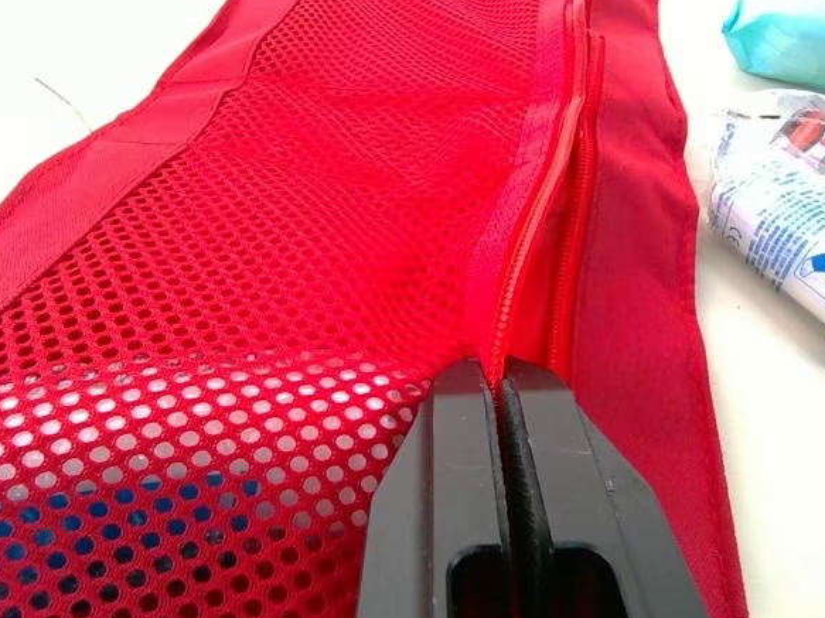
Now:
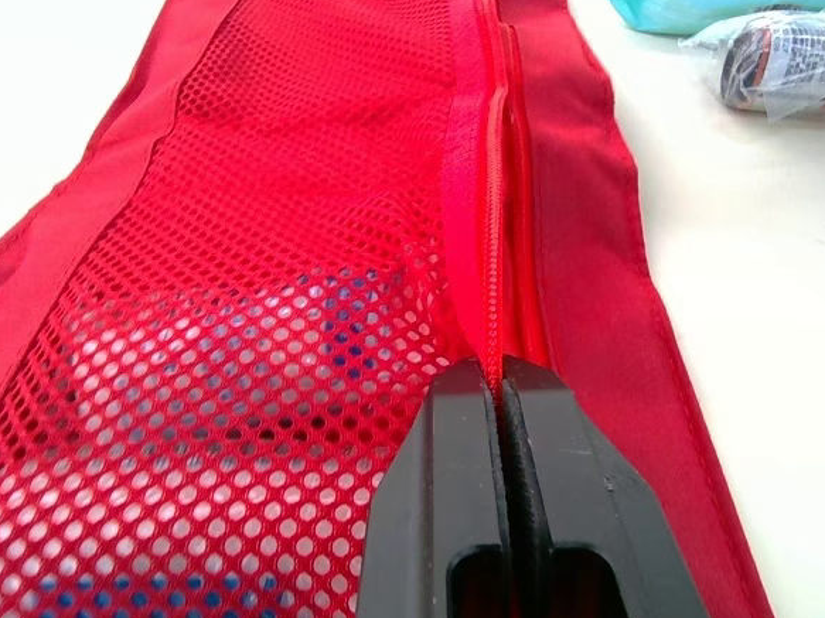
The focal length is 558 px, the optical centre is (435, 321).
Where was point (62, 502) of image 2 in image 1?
[95, 420]
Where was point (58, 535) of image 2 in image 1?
[87, 453]
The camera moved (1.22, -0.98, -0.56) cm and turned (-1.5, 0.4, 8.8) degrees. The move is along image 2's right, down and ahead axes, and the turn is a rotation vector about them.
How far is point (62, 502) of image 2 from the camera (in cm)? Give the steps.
Same point in image 1: (95, 420)
Lens distortion: small
Corrected for the turn = (95, 420) rotated by (1.5, -0.4, -8.8) degrees = (110, 456)
Parallax in x = 110 − 62 = 48 px
Pixels from centre = 110 − 435 = -325 px
Depth = (focal length × move right − pixels from centre × move ahead) / parallax = (558 × 1.22 − (-325) × (-0.56)) / 48 = (680.76 − 182) / 48 = 498.76 / 48 = 10.4 cm
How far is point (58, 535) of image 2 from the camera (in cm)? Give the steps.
Same point in image 1: (87, 453)
Lens distortion: small
Corrected for the turn = (87, 453) rotated by (1.5, -0.4, -8.8) degrees = (107, 490)
Parallax in x = 107 − 58 = 49 px
Pixels from centre = 107 − 435 = -328 px
Depth = (focal length × move right − pixels from centre × move ahead) / parallax = (558 × 1.22 − (-328) × (-0.56)) / 49 = (680.76 − 183.68) / 49 = 497.08 / 49 = 10.1 cm
